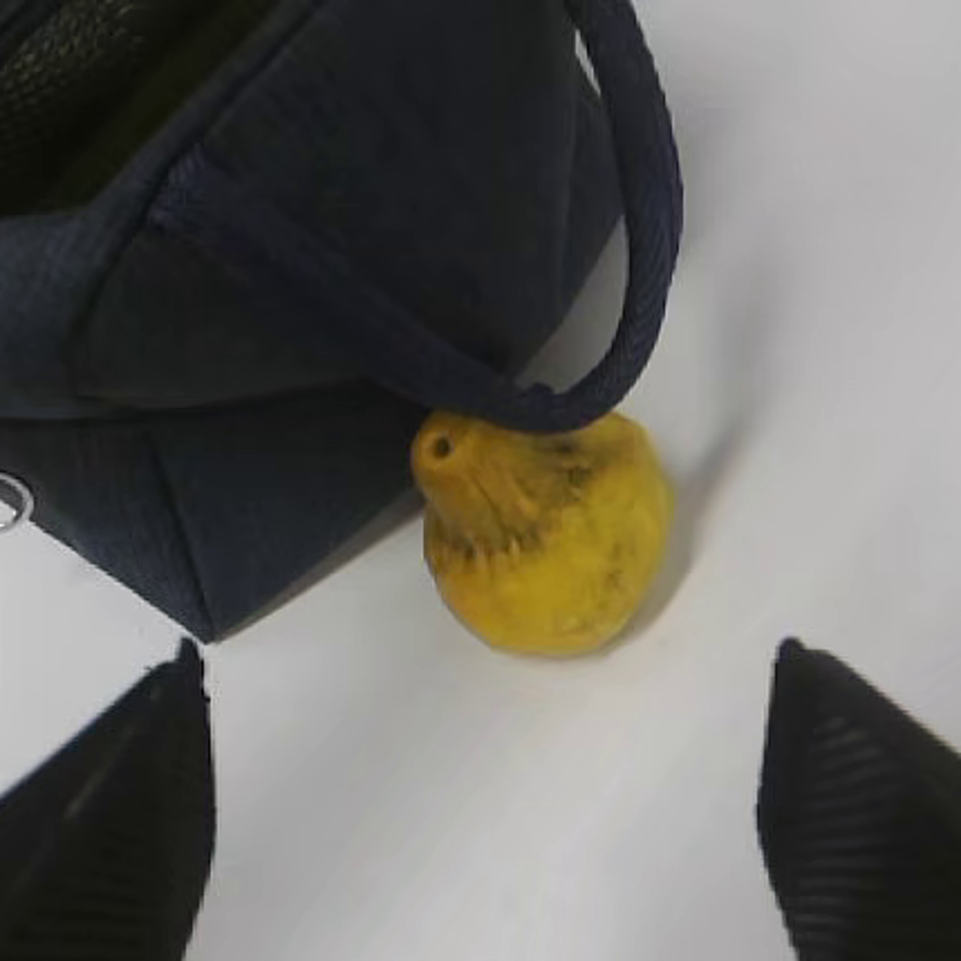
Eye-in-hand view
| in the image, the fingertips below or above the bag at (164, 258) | below |
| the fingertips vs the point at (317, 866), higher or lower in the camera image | higher |
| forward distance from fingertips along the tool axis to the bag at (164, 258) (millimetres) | 114 |
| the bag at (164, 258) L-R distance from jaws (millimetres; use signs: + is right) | -59 |
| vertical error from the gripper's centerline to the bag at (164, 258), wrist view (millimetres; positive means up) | 27 |
